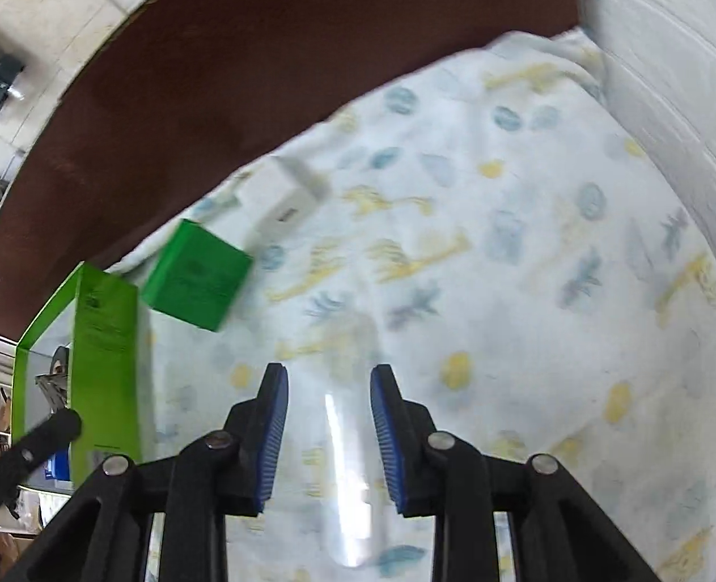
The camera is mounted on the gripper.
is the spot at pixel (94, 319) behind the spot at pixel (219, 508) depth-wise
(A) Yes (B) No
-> (A)
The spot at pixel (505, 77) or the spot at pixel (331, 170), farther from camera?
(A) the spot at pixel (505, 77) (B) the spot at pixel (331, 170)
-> (B)
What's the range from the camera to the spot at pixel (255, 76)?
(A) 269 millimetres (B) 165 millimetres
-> (B)
